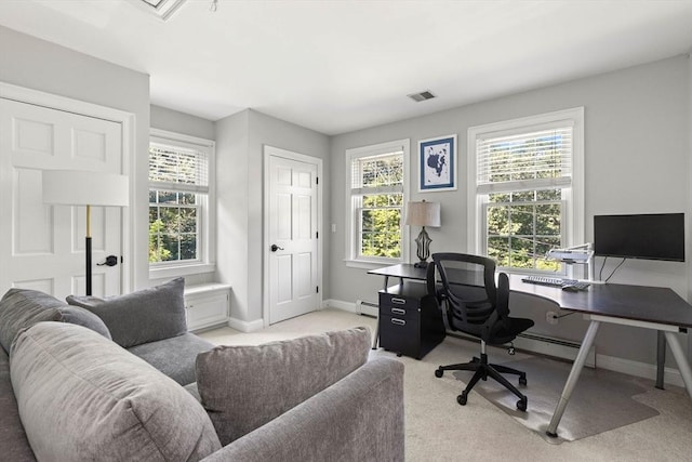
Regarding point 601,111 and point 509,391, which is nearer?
point 509,391

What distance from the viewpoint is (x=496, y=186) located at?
330 centimetres

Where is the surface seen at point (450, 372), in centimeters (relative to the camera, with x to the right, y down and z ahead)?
(87, 118, 268)

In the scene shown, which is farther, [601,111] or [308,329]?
[308,329]

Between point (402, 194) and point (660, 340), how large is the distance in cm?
263

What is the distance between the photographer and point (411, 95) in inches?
129

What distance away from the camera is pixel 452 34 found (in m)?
2.23

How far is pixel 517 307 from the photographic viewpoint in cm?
314

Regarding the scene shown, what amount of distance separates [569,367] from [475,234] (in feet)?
4.65

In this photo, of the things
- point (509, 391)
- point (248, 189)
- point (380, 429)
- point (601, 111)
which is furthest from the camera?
point (248, 189)

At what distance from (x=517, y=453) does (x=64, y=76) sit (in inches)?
153

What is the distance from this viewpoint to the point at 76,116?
96.3 inches

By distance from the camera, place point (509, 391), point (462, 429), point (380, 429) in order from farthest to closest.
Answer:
point (509, 391), point (462, 429), point (380, 429)

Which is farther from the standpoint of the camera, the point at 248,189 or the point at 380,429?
the point at 248,189

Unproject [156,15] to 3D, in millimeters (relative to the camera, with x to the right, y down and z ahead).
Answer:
(-1106, -1255, 1877)

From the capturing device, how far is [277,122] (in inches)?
157

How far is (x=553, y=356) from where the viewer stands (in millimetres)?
2930

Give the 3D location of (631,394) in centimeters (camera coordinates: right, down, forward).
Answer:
(206, 117, 231)

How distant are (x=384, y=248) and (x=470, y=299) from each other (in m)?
1.78

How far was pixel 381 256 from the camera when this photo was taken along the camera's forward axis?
425 cm

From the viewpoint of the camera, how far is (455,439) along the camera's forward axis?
186 cm

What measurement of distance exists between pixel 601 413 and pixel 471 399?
78cm

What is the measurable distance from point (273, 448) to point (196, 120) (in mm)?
3974
